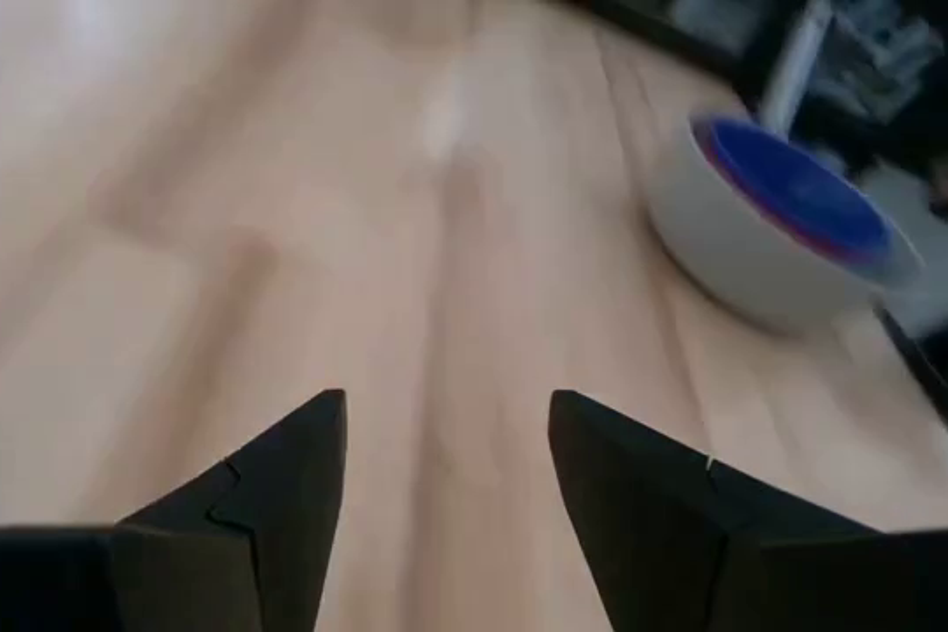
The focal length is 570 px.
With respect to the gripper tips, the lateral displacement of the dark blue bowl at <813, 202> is 26.1 cm right.
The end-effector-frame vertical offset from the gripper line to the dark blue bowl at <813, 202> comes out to 0.2 cm up.
